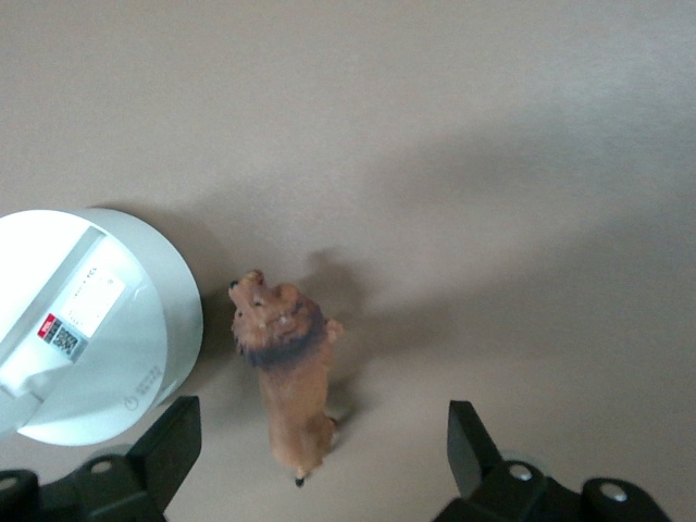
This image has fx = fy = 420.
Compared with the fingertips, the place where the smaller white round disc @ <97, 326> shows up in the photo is higher.
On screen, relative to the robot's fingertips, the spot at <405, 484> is lower.
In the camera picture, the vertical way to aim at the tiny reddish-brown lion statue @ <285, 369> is up.
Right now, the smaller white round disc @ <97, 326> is 12.8 cm from the gripper tips.
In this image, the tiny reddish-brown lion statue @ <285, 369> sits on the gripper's left.
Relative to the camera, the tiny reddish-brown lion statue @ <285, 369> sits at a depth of 15.8 cm.
